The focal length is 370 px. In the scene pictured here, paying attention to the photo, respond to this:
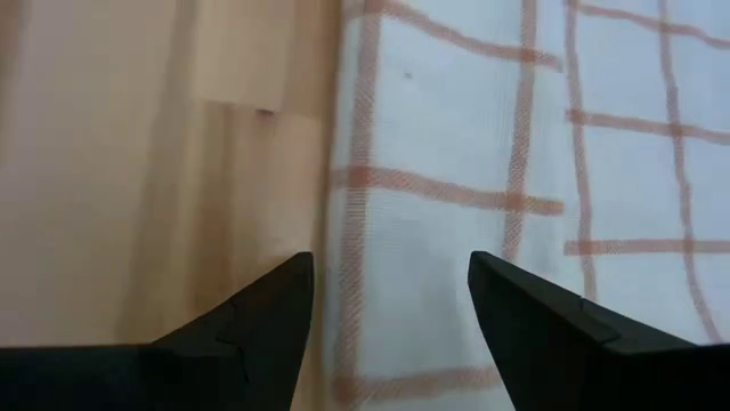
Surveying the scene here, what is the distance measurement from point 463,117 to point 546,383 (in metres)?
0.095

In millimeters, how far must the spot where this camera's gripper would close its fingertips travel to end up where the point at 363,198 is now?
25

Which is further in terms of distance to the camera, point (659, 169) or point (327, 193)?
point (659, 169)

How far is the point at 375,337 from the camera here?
0.113 m

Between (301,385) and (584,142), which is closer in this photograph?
(301,385)

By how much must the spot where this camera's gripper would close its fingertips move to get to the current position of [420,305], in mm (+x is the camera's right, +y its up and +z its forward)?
(8, -13, 11)

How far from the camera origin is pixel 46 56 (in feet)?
0.333

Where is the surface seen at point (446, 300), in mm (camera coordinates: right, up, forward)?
(27, -31, 124)

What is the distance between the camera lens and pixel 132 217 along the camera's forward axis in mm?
102

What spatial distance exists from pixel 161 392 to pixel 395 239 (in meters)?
0.089

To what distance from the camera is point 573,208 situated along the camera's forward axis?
0.500 feet

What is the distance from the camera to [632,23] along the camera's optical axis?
0.184 m

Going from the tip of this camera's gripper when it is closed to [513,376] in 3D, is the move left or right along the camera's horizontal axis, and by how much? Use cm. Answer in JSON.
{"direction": "right", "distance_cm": 2.3}

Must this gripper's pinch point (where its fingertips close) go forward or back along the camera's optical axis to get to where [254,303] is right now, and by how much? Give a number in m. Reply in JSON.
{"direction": "back", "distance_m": 0.039}

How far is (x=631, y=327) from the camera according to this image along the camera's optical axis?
0.206ft

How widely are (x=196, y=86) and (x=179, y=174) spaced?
0.093 ft

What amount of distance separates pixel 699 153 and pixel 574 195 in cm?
9.3

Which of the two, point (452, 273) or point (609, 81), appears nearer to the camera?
point (452, 273)

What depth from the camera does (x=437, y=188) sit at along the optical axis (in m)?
0.128

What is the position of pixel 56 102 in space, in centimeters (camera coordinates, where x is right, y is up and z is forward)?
(-8.5, 2.9, 10.0)

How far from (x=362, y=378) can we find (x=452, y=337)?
33 mm

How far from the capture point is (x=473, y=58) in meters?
0.143

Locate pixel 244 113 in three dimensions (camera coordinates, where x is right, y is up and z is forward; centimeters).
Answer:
(-3.8, 3.0, 11.7)

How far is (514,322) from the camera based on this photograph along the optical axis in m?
0.081

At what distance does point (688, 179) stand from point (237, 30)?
21.5cm
